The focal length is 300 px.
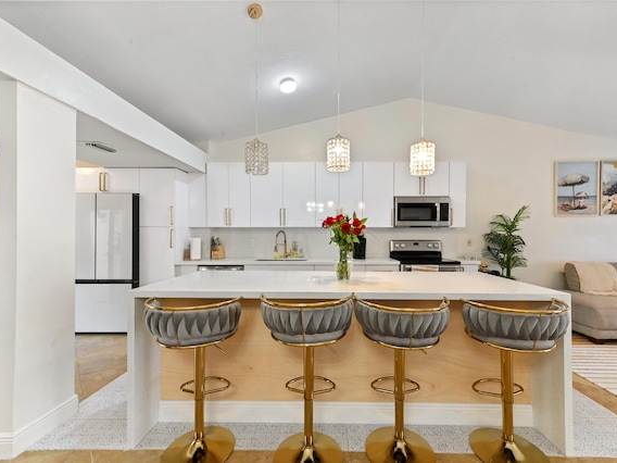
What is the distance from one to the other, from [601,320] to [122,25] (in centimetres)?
526

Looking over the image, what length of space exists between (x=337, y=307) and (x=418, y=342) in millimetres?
452

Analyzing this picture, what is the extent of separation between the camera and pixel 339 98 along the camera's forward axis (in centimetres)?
387

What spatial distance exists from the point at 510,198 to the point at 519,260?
0.91m

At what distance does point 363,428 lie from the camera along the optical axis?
196cm

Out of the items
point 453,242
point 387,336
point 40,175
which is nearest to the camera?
point 387,336

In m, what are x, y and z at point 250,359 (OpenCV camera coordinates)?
(-0.39, 0.87, 2.06)

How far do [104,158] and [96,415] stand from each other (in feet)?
8.20

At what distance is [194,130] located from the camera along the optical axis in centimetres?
401

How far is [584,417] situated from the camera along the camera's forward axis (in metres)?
1.97

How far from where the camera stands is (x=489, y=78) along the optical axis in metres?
3.45

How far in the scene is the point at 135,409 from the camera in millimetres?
1874

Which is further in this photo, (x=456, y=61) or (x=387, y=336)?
(x=456, y=61)

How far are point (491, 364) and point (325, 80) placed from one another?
314cm

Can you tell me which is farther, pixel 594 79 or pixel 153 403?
pixel 594 79

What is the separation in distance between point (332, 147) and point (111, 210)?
2824mm

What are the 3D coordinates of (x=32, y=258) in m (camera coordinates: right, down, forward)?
(-1.64, 0.16, 1.88)

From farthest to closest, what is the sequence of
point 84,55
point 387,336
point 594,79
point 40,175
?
point 594,79 > point 84,55 > point 40,175 > point 387,336

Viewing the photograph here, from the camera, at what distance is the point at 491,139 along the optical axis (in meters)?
4.27

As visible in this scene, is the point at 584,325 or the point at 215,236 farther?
the point at 215,236

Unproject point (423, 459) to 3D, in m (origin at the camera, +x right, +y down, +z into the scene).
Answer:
(0.63, 1.24, 1.61)

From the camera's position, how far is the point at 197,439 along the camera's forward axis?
174cm

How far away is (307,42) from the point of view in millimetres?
2717
